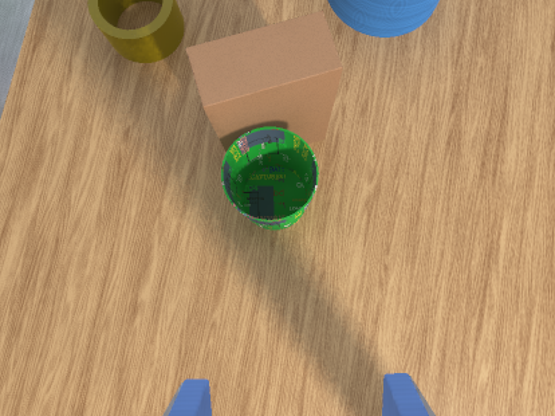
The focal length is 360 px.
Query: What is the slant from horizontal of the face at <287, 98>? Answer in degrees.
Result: 90 deg.
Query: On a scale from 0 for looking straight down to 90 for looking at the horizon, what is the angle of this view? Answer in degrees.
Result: 11 deg.
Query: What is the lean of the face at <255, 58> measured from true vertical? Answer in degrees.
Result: 90 deg.
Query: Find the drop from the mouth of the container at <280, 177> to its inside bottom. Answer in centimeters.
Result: 10 cm.
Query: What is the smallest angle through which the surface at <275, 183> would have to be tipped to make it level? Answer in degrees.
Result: 0 deg.
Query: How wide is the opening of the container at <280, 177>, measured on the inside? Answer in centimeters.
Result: 9 cm.
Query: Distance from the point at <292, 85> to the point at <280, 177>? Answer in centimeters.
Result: 16 cm.
